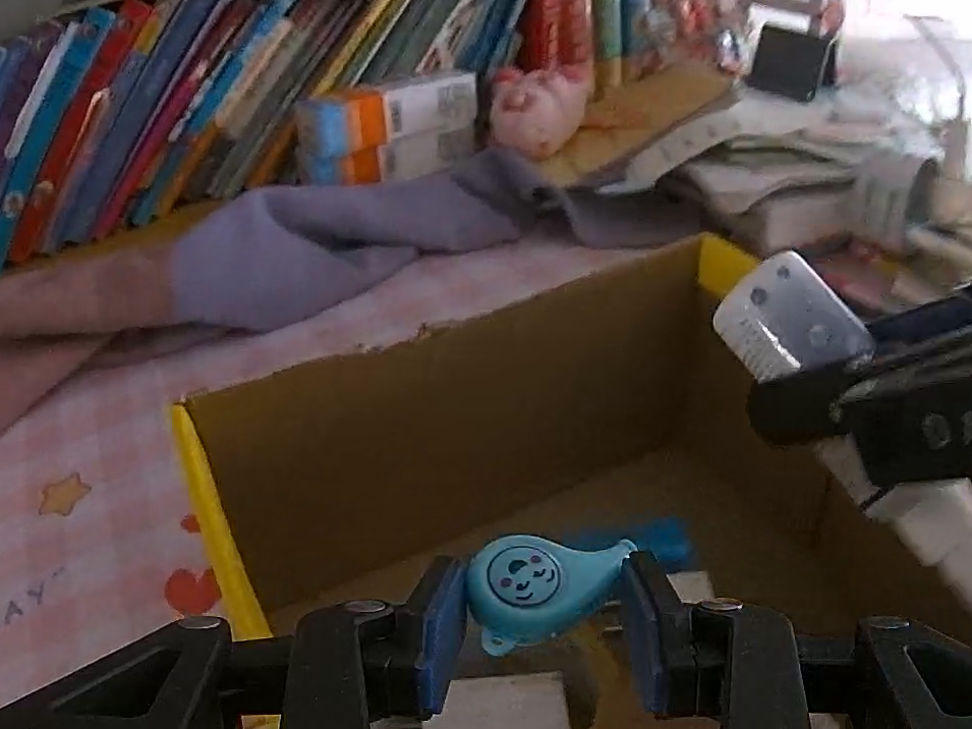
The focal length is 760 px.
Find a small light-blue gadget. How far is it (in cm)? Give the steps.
Location: (532, 589)
Endpoints: (539, 538), (570, 628)
Apparent span = √((570 − 539)² + (628 − 538)²) = 95 px
Real span ≈ 2.0 cm
Distance from the camera = focal length × real span / apparent span = 760 × 2.0 / 95 = 16.0 cm
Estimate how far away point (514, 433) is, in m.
0.335
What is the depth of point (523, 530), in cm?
35.4
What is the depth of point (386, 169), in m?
0.599
